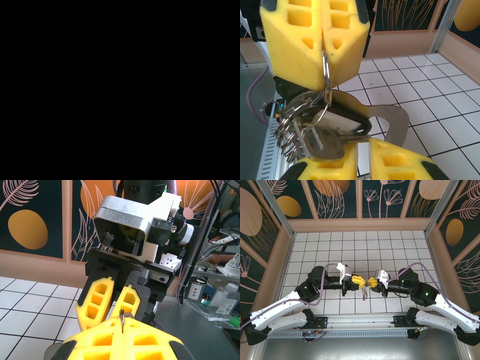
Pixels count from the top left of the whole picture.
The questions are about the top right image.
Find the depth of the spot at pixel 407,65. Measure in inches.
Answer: 28.7 inches.
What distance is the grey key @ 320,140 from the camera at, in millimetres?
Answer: 70 millimetres.
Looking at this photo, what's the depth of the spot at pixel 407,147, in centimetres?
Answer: 42.0 centimetres.
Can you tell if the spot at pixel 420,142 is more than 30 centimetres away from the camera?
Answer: Yes.
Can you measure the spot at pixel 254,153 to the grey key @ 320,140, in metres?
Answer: 0.431 metres.
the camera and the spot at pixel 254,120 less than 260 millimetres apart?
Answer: No.
